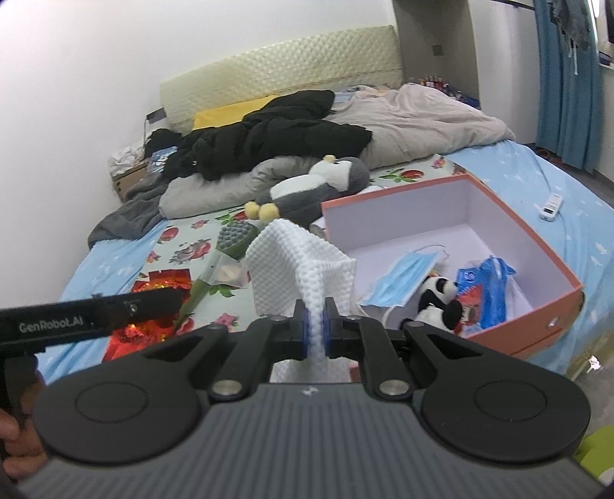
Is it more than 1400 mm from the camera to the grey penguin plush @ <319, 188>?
No
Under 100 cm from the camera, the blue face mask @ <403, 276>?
Yes
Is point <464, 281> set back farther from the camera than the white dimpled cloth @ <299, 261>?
Yes
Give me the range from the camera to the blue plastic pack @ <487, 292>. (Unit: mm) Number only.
351
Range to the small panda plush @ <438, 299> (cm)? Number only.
36.7
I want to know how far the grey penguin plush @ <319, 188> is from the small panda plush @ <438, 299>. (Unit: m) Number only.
0.383
